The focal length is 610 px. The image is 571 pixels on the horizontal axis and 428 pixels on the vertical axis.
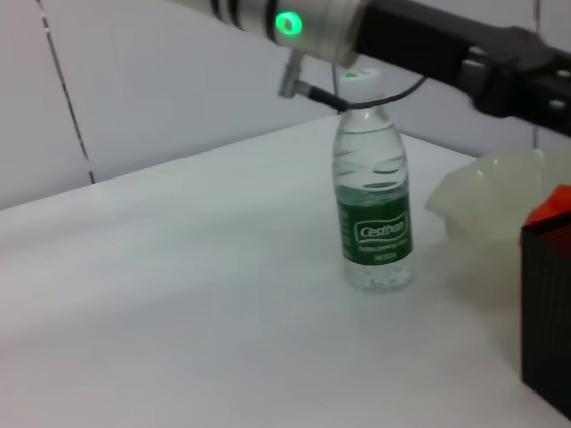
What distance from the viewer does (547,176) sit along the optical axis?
0.578m

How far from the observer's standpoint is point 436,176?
0.714 meters

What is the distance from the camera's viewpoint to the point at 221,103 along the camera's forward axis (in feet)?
3.057

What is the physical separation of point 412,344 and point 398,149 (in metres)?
0.145

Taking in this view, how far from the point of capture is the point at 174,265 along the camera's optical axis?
2.019 ft

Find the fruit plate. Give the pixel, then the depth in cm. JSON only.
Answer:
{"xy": [479, 202], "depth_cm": 56.5}

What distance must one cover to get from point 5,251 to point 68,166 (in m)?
0.197

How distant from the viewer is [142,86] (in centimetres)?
87.7

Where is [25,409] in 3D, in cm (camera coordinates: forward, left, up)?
(44.9, 18.8, -14.1)

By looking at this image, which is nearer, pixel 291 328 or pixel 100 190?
pixel 291 328

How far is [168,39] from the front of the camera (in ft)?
2.851

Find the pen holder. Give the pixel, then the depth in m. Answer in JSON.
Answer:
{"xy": [560, 307], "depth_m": 0.342}

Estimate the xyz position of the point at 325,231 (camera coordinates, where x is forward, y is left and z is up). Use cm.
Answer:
(63.3, -4.1, -1.8)

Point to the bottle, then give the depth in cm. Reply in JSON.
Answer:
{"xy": [373, 207], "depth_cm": 47.4}

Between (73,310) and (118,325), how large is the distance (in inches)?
2.34

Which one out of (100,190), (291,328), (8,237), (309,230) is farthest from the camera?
(100,190)

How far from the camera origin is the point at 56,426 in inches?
16.84

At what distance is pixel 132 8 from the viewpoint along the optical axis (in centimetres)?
83.7

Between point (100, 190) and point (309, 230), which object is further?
point (100, 190)

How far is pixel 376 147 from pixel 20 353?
13.28 inches
